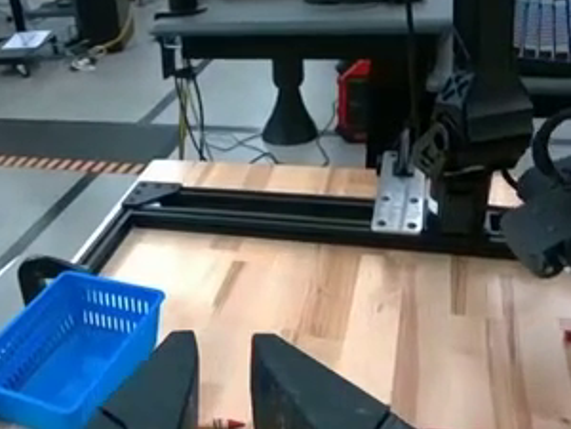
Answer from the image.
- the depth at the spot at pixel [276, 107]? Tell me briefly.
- The spot at pixel [276, 107] is at a depth of 296.6 centimeters.
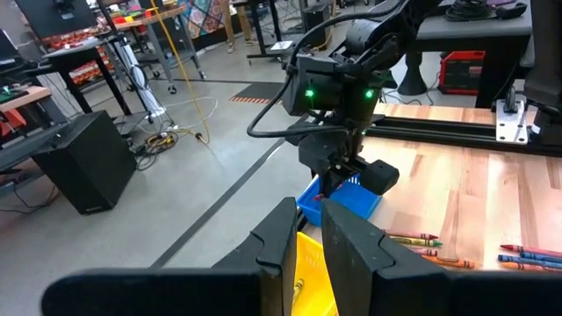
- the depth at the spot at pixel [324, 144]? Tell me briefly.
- The spot at pixel [324, 144] is at a depth of 38.6 centimeters.
